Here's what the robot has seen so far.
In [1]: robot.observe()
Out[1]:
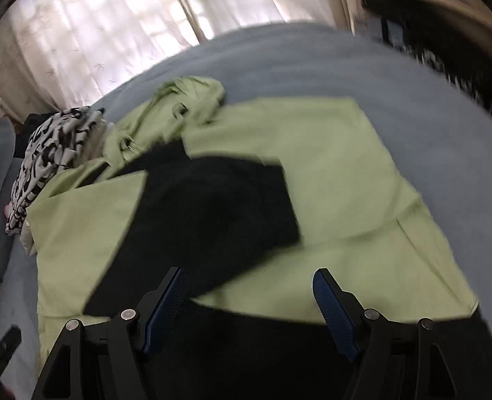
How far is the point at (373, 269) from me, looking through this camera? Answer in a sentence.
The camera is separated from the point at (373, 269) by 0.181 m.

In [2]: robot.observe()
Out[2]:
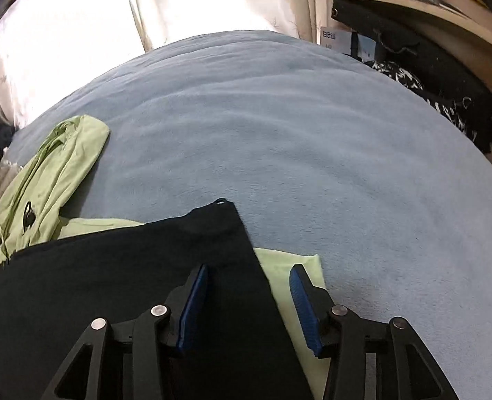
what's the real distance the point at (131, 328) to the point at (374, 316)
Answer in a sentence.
The straight-line distance between the point at (131, 328) and the point at (374, 316) is 0.145 m.

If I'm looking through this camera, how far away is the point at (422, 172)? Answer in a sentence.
From the viewpoint of this photo, the point at (422, 172) is 0.191 m away.

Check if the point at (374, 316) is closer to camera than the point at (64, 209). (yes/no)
Yes

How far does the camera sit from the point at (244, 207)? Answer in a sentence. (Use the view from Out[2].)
In camera coordinates, the point at (244, 207) has a depth of 0.184 m.

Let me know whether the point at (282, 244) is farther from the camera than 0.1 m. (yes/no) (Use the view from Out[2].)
Yes

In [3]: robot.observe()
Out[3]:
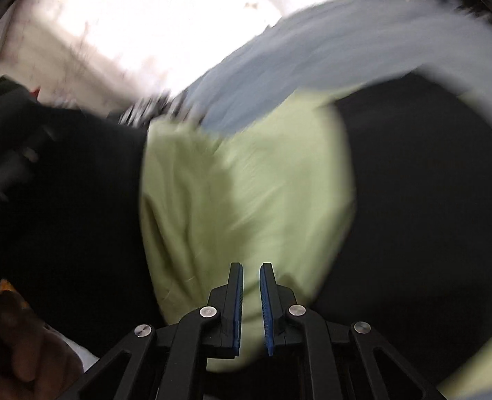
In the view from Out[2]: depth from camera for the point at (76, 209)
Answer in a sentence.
In camera coordinates, the point at (76, 209) has a depth of 0.206 m.

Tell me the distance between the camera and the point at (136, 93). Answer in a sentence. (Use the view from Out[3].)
The distance between the camera and the point at (136, 93) comes out to 1.552 m.

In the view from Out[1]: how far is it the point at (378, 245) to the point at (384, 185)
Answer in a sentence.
The point at (384, 185) lies at a distance from the point at (378, 245) of about 0.078 m.

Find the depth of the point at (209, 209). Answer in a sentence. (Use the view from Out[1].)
From where the picture was taken, the point at (209, 209) is about 0.264 m away.

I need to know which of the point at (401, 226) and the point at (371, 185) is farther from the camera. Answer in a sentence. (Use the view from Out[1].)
Comparing the point at (401, 226) with the point at (371, 185), the object at greater depth is the point at (371, 185).

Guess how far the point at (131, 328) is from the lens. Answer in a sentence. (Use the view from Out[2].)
The camera sees the point at (131, 328) at a depth of 0.065 m.

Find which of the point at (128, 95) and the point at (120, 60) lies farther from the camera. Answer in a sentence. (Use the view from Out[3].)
Between the point at (128, 95) and the point at (120, 60), the one lying at greater depth is the point at (128, 95).

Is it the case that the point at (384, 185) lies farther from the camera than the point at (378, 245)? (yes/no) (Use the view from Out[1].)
Yes

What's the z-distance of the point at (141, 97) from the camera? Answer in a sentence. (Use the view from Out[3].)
The point at (141, 97) lies at roughly 1.593 m from the camera.

